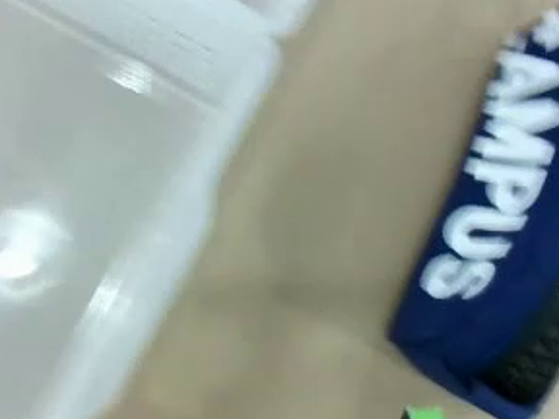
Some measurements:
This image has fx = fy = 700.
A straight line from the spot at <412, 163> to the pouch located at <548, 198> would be 8 cm long.
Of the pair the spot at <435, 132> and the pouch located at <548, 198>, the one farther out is the spot at <435, 132>.
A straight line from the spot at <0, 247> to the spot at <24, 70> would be 8 cm long.
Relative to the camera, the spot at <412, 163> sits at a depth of 34 cm.
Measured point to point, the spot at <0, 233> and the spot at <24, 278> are 2 cm apart.
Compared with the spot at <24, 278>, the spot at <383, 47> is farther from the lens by 5 cm.
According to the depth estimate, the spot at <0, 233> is 29 cm from the camera.
